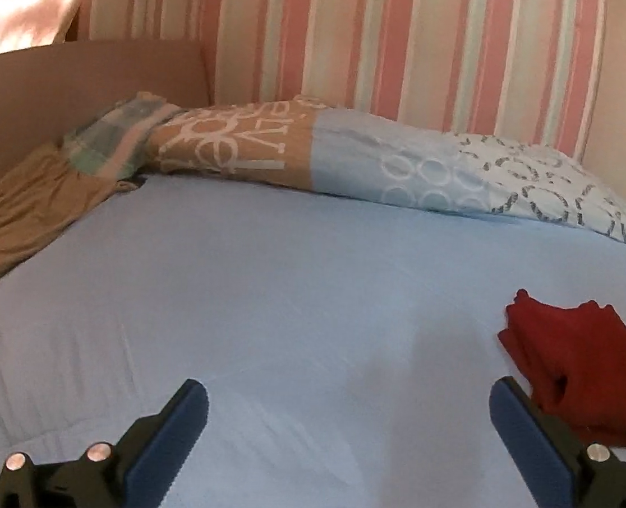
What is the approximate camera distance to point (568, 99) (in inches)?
54.05

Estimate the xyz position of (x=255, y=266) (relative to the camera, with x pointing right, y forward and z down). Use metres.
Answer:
(-0.099, 0.589, 0.021)

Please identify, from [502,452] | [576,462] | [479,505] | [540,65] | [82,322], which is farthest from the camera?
[540,65]

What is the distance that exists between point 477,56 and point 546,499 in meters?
1.918

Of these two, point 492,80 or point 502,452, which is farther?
point 492,80

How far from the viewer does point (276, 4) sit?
151.2 centimetres

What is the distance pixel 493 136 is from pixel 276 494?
5.733ft

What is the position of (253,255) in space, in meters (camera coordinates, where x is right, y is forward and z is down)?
(-0.108, 0.622, 0.002)

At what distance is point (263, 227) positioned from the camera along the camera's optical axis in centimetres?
72.9

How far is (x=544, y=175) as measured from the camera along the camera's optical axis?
0.955 meters

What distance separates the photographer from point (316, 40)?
62.37 inches

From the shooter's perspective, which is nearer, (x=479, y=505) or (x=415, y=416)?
(x=479, y=505)

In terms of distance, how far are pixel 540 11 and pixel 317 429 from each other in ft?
6.825

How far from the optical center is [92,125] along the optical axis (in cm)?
102.6

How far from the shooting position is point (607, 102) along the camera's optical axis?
1.174 meters

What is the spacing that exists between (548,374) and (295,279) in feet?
1.335

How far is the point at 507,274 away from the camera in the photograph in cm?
62.0

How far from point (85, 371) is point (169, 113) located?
106.8cm

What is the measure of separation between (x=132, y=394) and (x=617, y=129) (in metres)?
2.004

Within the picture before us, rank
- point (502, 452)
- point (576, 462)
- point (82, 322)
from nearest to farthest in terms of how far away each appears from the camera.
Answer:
point (576, 462) → point (502, 452) → point (82, 322)

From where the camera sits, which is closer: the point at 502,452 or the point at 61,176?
the point at 502,452

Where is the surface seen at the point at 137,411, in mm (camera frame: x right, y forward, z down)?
(-193, 309, 164)

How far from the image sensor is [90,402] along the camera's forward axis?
0.305 m
